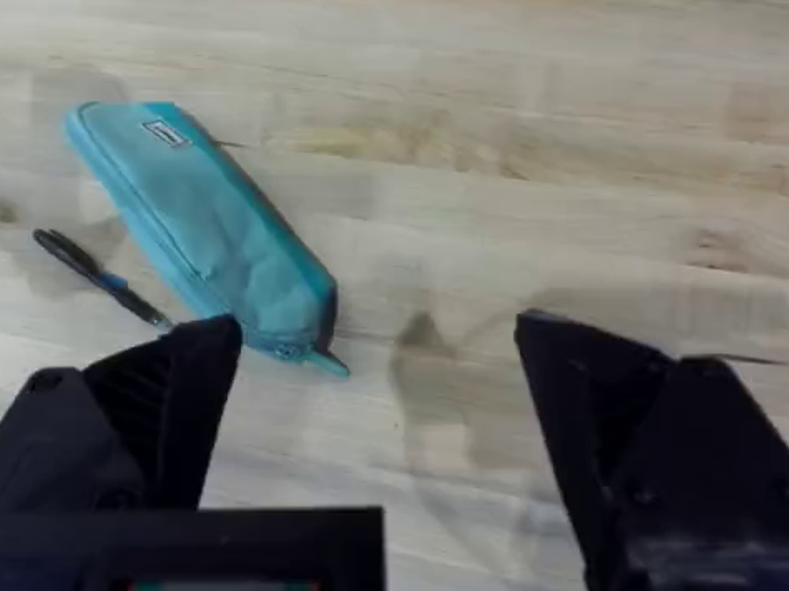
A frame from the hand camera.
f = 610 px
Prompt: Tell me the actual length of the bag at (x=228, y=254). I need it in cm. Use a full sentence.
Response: Tip to tip, the bag at (x=228, y=254) measures about 25.0cm.

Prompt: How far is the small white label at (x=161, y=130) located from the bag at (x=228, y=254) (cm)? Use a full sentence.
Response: The distance from the small white label at (x=161, y=130) to the bag at (x=228, y=254) is 11.6cm.

